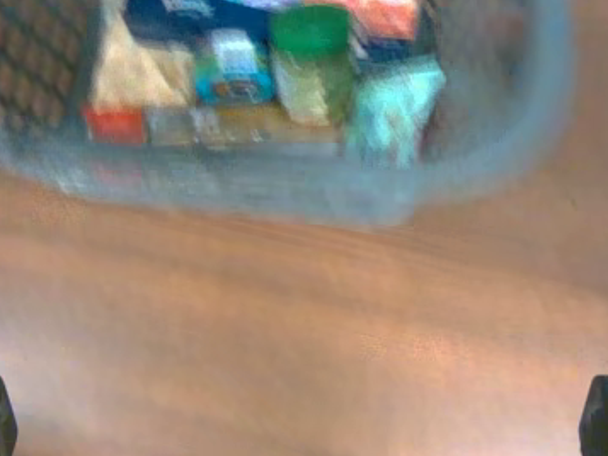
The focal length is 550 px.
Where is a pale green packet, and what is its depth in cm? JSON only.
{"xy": [397, 92], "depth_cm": 47.3}
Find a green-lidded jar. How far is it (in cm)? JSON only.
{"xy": [310, 28], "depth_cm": 44.1}
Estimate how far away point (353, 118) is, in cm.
48.7
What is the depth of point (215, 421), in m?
0.494
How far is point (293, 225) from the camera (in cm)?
53.6
